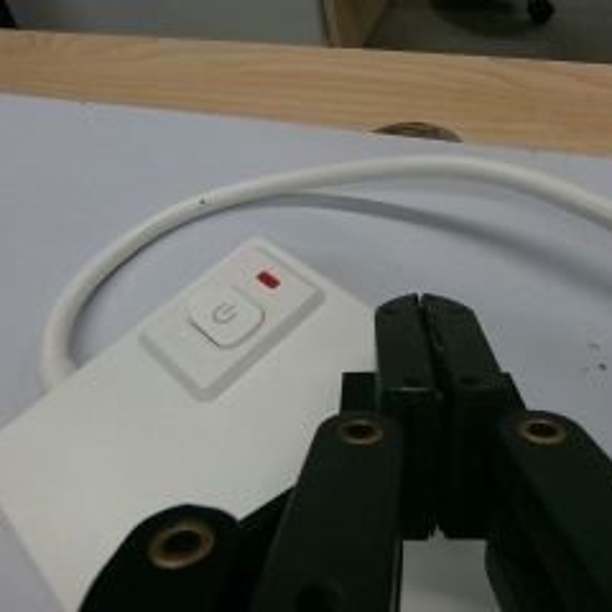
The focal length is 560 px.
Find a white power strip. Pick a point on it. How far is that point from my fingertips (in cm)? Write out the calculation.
Where the fingertips would meet: at (415, 338), depth ≈ 11.2 cm
White power strip: at (182, 419), depth ≈ 11.9 cm
Ahead = object depth - fingertip depth = 11.9 - 11.2 = 0.7 cm
Right of the fingertips ≈ -4.9 cm
Down from the fingertips ≈ 1.8 cm
Straight-line distance = √(ahead² + right² + down²) = √(0.7² + (-4.9)² + 1.8²) = 5.3 cm
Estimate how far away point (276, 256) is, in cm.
14.6
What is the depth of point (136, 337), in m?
0.13
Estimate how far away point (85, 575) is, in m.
0.10
